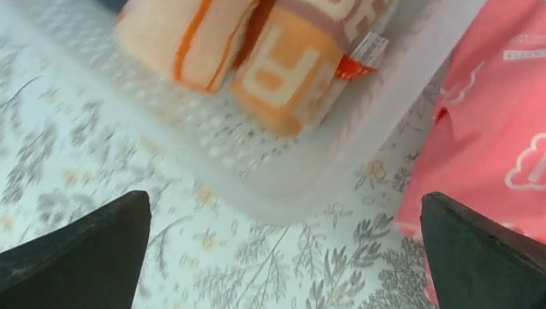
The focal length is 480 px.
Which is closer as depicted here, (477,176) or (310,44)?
(477,176)

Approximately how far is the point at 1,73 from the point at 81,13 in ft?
0.562

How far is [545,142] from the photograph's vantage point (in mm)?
228

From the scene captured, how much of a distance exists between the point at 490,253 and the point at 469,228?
1.2 cm

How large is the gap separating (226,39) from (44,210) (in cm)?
28.0

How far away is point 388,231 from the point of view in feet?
1.131

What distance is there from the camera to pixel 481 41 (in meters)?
0.249

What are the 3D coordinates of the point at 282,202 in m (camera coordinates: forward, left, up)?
(0.261, -0.005, -0.026)

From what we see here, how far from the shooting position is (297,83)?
0.922 feet

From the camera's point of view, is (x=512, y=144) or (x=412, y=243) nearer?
(x=512, y=144)

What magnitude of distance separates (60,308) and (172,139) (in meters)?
0.191

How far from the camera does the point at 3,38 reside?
464mm

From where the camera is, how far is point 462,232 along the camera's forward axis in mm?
116

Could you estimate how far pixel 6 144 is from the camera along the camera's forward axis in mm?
475

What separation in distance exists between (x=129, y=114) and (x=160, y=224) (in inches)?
5.99

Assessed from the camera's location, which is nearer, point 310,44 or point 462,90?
point 462,90

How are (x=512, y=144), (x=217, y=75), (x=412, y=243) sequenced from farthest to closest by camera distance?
(x=412, y=243), (x=217, y=75), (x=512, y=144)

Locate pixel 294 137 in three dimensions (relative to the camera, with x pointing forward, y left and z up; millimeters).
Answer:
(302, -14, 11)

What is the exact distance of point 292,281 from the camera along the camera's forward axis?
0.376m

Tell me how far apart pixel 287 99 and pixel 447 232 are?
170mm

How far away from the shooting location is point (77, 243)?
10.2 cm

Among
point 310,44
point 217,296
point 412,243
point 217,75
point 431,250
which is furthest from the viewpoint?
point 217,296

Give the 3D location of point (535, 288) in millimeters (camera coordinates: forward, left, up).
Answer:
(81, -45, -23)
